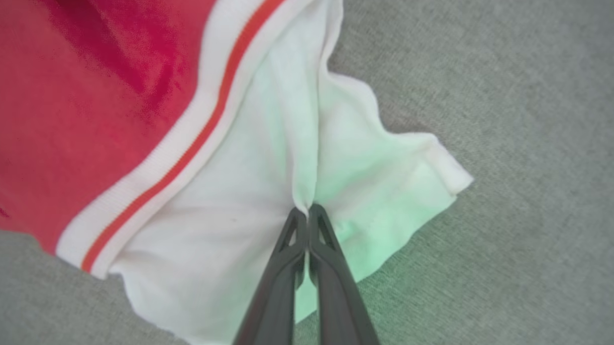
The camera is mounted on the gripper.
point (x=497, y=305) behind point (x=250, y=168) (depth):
2.1 cm
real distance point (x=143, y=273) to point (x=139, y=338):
3.9 cm
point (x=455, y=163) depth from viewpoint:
9.4 cm
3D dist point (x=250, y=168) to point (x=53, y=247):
7.9 cm
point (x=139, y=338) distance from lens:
10.4 cm
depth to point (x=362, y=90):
8.6 cm
